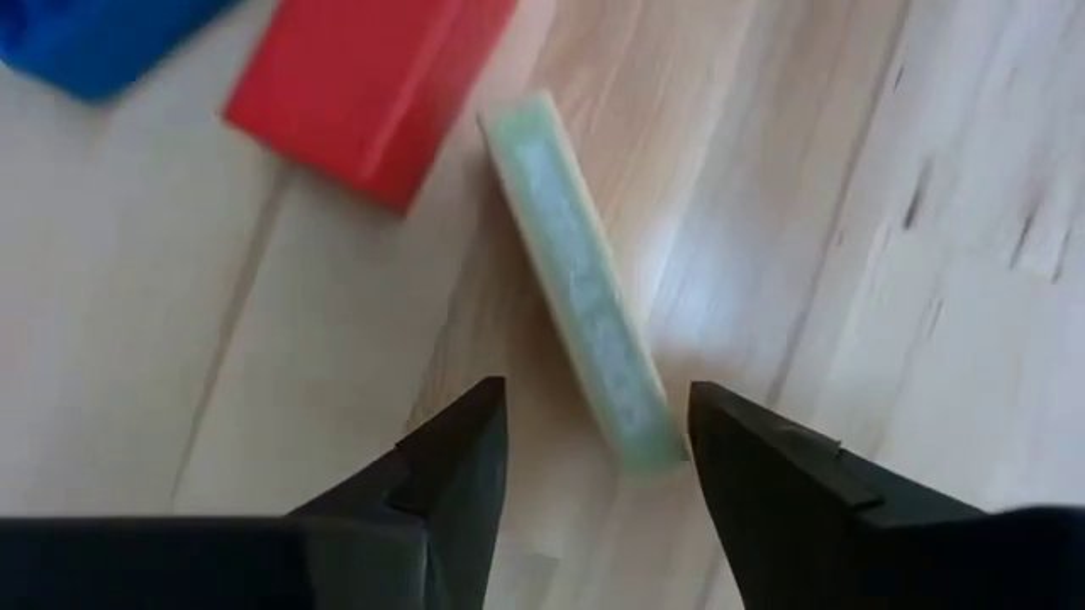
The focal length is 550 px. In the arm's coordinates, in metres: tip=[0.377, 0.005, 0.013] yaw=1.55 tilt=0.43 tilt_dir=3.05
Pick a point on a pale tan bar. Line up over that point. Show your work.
Pale tan bar: at (584, 278)
Going straight down, the gripper lands at: (602, 402)
Gap right in the picture ≈ -0.004 m
Gap up in the picture ≈ 0.023 m
Picture right, in the arm's axes = (cos(yaw), sin(yaw)) = (cos(1.55), sin(1.55)) = (0.021, 1.000)
Picture up, in the arm's axes = (-sin(yaw), cos(yaw)) = (-1.000, 0.021)
Move = gap right * picture right + gap up * picture up = -0.004 * (0.021, 1.000) + 0.023 * (-1.000, 0.021) = (-0.023, -0.004) m
Goal = tip + move = (0.377, 0.005) + (-0.023, -0.004) = (0.354, 0.001) m
Distance to move = sqrt((-0.023)^2 + (-0.004)^2) = 0.023 m
Lined up already (within 0.02 m)? 0.023 >= 0.02, so no
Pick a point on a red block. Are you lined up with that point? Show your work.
Red block: at (375, 77)
Going straight down, the gripper lands at: (602, 402)
Gap right in the picture ≈ -0.042 m
Gap up in the picture ≈ 0.058 m
Picture right, in the arm's axes = (cos(yaw), sin(yaw)) = (cos(1.55), sin(1.55)) = (0.021, 1.000)
Picture up, in the arm's axes = (-sin(yaw), cos(yaw)) = (-1.000, 0.021)
Move = gap right * picture right + gap up * picture up = -0.042 * (0.021, 1.000) + 0.058 * (-1.000, 0.021) = (-0.059, -0.041) m
Goal = tip + move = (0.377, 0.005) + (-0.059, -0.041) = (0.318, -0.036) m
Distance to move = sqrt((-0.059)^2 + (-0.041)^2) = 0.072 m
Lined up (within 0.02 m)? 0.072 >= 0.02, so no
